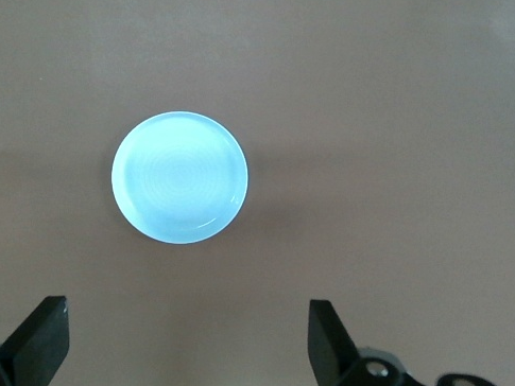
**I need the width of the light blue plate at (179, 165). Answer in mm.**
184 millimetres

